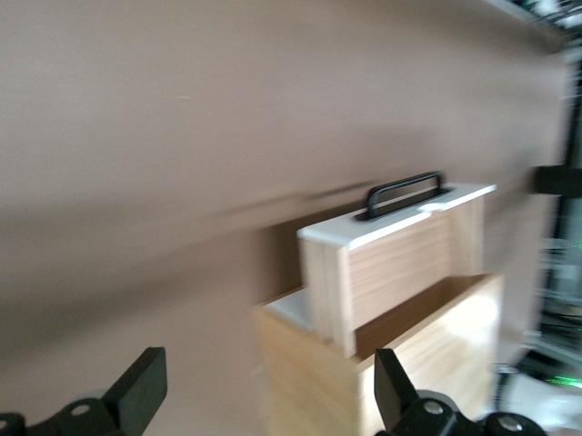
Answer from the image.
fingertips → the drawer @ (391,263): 17.1 inches
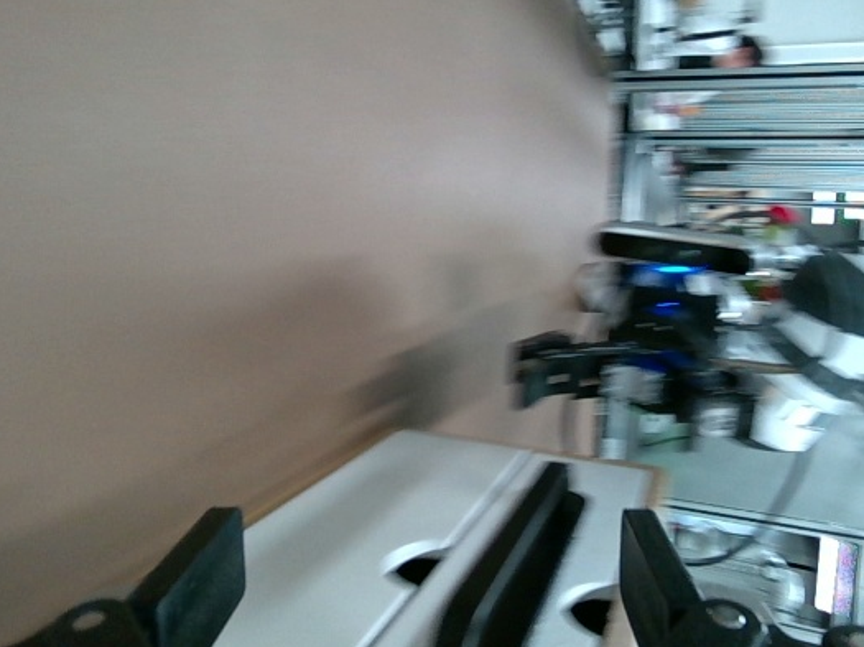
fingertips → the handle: 4.7 inches
